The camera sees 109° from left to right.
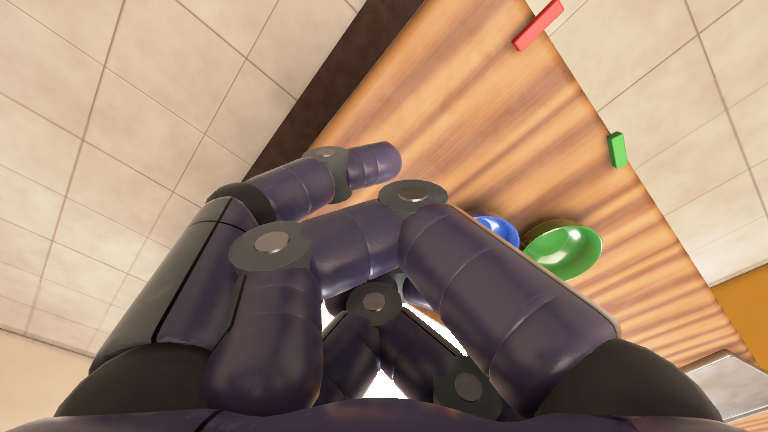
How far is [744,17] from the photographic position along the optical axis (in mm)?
874

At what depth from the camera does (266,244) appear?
0.064 metres

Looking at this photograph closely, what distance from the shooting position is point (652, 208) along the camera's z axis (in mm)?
425

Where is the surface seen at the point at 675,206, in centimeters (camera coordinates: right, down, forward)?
(133.7, -4.4, 127.4)

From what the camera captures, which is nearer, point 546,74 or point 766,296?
point 546,74

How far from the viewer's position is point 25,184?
121.4 centimetres

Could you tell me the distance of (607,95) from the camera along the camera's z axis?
3.296 ft

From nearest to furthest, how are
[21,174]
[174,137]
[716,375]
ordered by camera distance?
[716,375]
[174,137]
[21,174]

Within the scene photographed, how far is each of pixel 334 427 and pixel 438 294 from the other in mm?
35

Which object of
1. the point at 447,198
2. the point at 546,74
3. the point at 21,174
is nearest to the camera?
the point at 447,198

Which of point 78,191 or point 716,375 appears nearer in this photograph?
point 716,375

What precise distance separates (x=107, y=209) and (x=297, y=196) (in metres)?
1.727

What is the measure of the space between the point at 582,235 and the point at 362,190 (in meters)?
0.347

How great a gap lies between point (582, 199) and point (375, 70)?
351mm

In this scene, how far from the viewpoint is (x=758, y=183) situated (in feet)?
3.957

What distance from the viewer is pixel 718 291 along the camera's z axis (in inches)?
60.70

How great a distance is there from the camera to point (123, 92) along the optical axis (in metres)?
1.001

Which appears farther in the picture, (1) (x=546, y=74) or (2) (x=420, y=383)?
(1) (x=546, y=74)

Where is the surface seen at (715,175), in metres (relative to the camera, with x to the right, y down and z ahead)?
(1.414, -0.173, 1.185)

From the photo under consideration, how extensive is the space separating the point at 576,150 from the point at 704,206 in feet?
4.960

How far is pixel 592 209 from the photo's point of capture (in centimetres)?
42.5

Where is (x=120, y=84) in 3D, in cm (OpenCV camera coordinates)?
(-93.6, -46.7, 98.6)

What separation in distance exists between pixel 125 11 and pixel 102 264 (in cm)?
129.6
